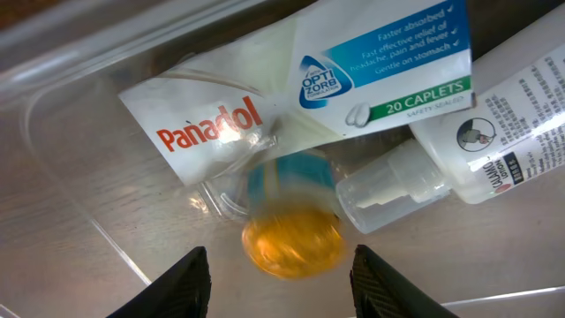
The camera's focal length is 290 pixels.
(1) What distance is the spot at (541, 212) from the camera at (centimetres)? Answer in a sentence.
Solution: Seen from the camera, the spot at (541, 212) lies at a depth of 17.0 cm.
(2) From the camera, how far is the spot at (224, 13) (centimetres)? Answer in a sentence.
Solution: In this image, the depth of the spot at (224, 13) is roughly 12.1 cm.
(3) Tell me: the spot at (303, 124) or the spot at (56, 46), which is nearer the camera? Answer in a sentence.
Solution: Depth-wise, of the spot at (303, 124) and the spot at (56, 46), the nearer is the spot at (303, 124).
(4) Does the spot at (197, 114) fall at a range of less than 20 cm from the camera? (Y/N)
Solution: Y
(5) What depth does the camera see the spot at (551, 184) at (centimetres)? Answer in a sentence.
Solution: The estimated depth of the spot at (551, 184) from the camera is 15.9 cm.
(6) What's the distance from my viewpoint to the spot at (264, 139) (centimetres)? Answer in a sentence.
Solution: From the viewpoint of this photo, the spot at (264, 139) is 10.6 cm away.
